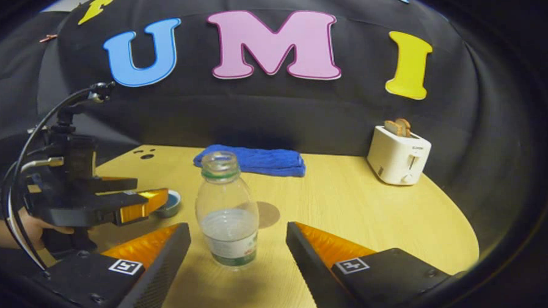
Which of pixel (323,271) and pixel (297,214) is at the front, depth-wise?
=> pixel (323,271)
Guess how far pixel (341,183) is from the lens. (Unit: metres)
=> 0.505 meters
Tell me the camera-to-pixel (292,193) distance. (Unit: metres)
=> 0.462 meters
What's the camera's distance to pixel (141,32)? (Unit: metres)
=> 0.387 meters
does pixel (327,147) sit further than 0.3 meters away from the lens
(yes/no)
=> yes
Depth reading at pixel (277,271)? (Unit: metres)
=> 0.244 meters
